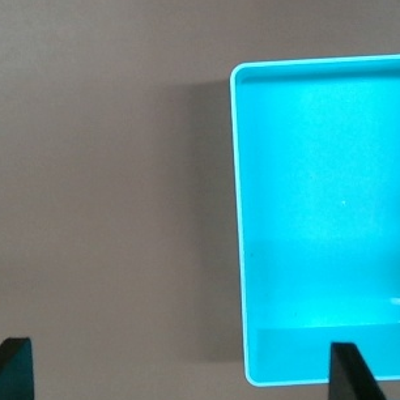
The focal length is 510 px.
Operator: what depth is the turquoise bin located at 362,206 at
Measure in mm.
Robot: 574 millimeters
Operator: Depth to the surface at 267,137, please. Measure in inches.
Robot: 22.2 inches
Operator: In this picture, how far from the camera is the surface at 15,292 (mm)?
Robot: 623 millimeters
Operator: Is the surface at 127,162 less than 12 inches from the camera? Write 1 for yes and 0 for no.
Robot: 0
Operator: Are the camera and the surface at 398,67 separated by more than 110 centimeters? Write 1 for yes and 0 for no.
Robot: 0
